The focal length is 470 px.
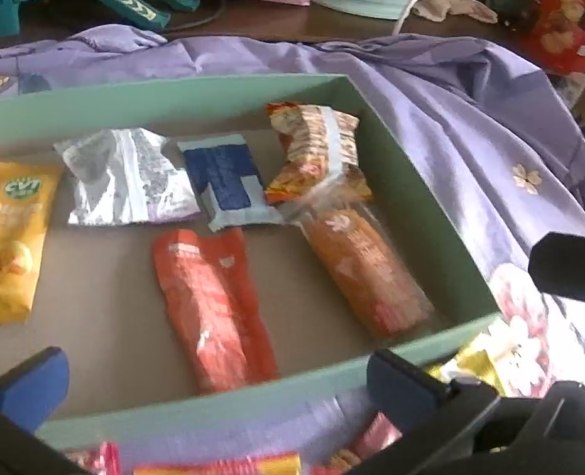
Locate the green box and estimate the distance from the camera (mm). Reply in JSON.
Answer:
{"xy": [110, 100], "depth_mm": 319}

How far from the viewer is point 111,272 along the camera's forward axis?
0.277 metres

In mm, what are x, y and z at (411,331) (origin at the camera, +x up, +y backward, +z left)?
(-58, -285, -76)

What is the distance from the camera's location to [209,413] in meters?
0.206

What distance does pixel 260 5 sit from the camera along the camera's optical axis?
0.554 metres

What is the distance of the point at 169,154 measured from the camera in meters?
0.352

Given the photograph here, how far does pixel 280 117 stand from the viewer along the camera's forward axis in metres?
0.343

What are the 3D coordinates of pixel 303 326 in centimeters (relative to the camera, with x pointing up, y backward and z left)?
(-5.5, -28.8, -0.8)

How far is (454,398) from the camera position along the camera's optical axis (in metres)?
0.095

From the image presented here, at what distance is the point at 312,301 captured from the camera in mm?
301

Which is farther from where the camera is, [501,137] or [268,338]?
[501,137]

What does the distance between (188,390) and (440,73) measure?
0.481m

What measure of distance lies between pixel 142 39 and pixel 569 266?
44.8 cm

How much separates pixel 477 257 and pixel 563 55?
21.97 inches

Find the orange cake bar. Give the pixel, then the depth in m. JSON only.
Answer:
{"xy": [365, 270], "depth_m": 0.289}

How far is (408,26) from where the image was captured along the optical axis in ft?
2.067

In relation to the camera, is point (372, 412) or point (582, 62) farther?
point (582, 62)

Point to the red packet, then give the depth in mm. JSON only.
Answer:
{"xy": [214, 308], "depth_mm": 265}

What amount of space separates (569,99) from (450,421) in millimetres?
809

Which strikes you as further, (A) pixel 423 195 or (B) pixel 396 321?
(A) pixel 423 195
